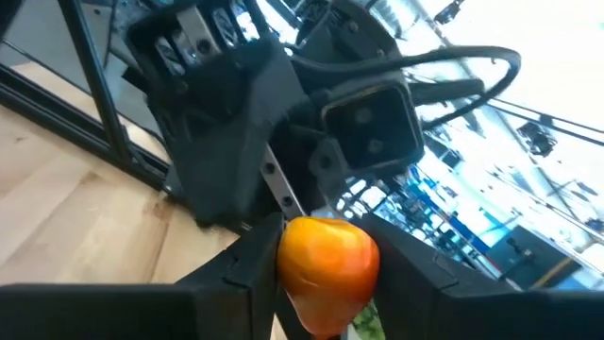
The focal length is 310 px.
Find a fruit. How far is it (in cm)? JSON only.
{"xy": [327, 253], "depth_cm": 8.6}
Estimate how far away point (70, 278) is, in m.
0.324
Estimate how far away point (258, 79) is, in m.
0.130
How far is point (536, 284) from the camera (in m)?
2.305
